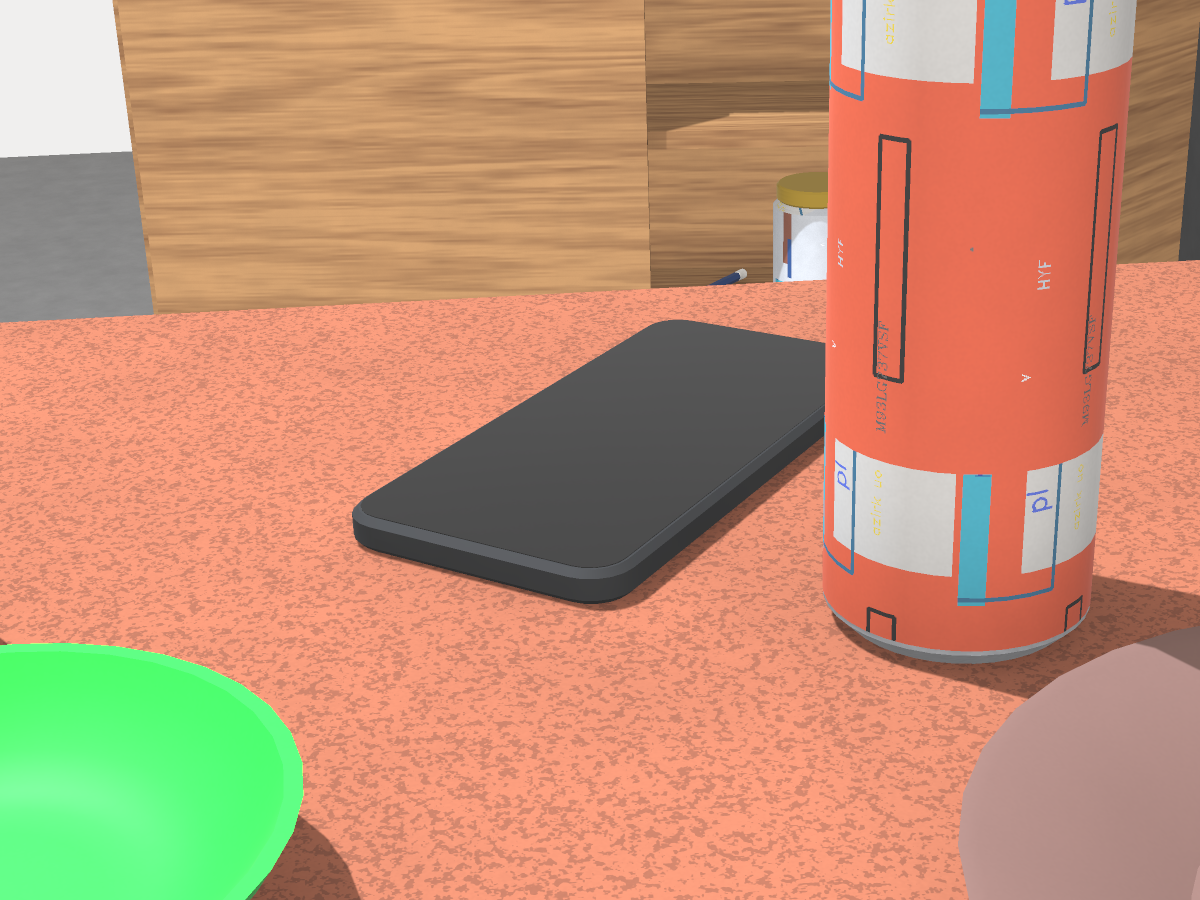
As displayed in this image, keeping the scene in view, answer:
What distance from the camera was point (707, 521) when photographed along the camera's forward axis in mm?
420

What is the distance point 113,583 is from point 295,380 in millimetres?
121

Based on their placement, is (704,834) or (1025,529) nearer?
(704,834)

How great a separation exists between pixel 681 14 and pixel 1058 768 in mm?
1523

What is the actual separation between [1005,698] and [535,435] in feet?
0.48

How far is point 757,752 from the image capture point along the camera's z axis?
340 millimetres

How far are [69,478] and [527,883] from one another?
20.4cm

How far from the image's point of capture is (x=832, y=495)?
369 mm

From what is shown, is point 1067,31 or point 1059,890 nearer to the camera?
point 1059,890

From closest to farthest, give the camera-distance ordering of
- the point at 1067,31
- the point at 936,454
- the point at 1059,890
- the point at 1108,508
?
the point at 1059,890 → the point at 1067,31 → the point at 936,454 → the point at 1108,508

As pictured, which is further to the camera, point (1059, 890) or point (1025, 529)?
point (1025, 529)

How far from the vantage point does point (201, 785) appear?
1.038ft

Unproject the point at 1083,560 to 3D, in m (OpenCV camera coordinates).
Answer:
(0.092, 0.021, 0.364)

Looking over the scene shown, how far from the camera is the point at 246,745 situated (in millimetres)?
314

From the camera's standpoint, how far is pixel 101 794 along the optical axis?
1.064 ft

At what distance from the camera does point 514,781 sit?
0.33 m

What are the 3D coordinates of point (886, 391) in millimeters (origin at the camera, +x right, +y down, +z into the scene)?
(52, -11, 347)

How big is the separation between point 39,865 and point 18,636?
0.09 m

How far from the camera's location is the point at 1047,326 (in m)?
0.34

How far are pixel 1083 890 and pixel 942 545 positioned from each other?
3.39 inches

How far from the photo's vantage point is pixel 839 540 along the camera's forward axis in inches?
14.54

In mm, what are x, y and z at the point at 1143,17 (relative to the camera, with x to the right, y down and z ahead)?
(422, -336, 1482)

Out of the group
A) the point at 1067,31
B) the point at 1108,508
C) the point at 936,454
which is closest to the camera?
the point at 1067,31
